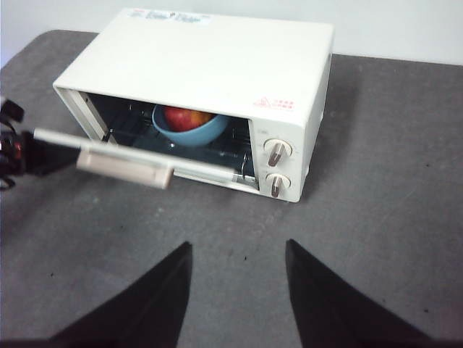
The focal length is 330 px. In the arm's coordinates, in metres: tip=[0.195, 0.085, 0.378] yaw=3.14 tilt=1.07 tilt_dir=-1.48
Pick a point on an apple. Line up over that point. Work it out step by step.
Apple: at (187, 117)
Where the gripper would land: below the image
Offset right in the image ≈ -0.098 m
Offset up in the image ≈ 0.294 m
Image right, in the arm's axes = (cos(yaw), sin(yaw)) = (cos(3.14), sin(3.14)) = (-1.000, 0.002)
Image up, in the arm's axes = (-sin(yaw), cos(yaw)) = (-0.002, -1.000)
Move = offset right · image right + offset up · image up = -0.098 · (-1.000, 0.002) + 0.294 · (-0.002, -1.000) = (0.097, -0.294) m
New position = tip + move = (0.195, 0.085) + (0.097, -0.294) = (0.292, -0.209) m
Distance to move = √(0.097² + (-0.294)²) = 0.310 m
Lined up already (within 0.02 m)? 0.310 ≥ 0.02, so no
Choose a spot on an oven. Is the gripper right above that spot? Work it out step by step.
Oven: at (203, 59)
Where the gripper would land: below the image
Offset right in the image ≈ -0.068 m
Offset up in the image ≈ 0.352 m
Image right, in the arm's axes = (cos(yaw), sin(yaw)) = (cos(3.14), sin(3.14)) = (-1.000, 0.002)
Image up, in the arm's axes = (-sin(yaw), cos(yaw)) = (-0.002, -1.000)
Move = offset right · image right + offset up · image up = -0.068 · (-1.000, 0.002) + 0.352 · (-0.002, -1.000) = (0.067, -0.352) m
New position = tip + move = (0.195, 0.085) + (0.067, -0.352) = (0.262, -0.267) m
Distance to move = √(0.067² + (-0.352)²) = 0.358 m
Lined up (within 0.02 m)? 0.358 ≥ 0.02, so no
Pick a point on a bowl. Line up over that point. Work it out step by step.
Bowl: at (189, 133)
Where the gripper would land: below the image
Offset right in the image ≈ -0.097 m
Offset up in the image ≈ 0.278 m
Image right, in the arm's axes = (cos(yaw), sin(yaw)) = (cos(3.14), sin(3.14)) = (-1.000, 0.002)
Image up, in the arm's axes = (-sin(yaw), cos(yaw)) = (-0.002, -1.000)
Move = offset right · image right + offset up · image up = -0.097 · (-1.000, 0.002) + 0.278 · (-0.002, -1.000) = (0.096, -0.278) m
New position = tip + move = (0.195, 0.085) + (0.096, -0.278) = (0.291, -0.193) m
Distance to move = √(0.096² + (-0.278)²) = 0.294 m
Lined up already (within 0.02 m)? 0.294 ≥ 0.02, so no
